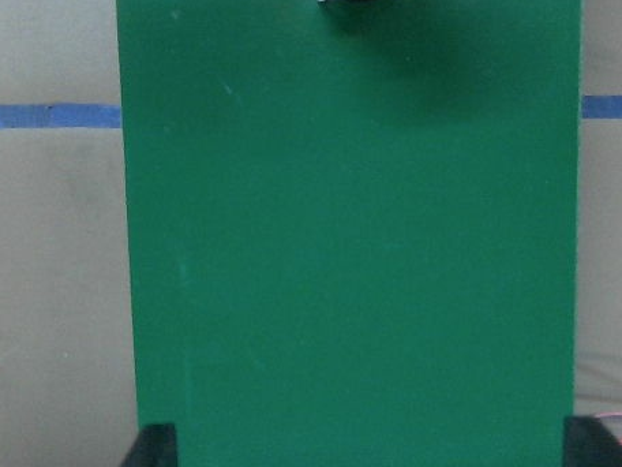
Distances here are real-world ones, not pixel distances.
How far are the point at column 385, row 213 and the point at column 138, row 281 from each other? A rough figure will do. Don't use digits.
eighty-five millimetres
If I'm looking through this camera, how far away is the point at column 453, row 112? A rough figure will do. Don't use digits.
two hundred four millimetres
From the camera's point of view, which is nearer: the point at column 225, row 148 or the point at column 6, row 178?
the point at column 225, row 148
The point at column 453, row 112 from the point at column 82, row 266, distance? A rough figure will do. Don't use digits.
one hundred seventy-eight millimetres
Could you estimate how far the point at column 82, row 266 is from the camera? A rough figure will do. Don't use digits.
two hundred eighty-six millimetres
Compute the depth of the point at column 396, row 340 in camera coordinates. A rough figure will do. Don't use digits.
two hundred sixteen millimetres
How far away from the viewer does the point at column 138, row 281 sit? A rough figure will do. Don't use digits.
two hundred twelve millimetres
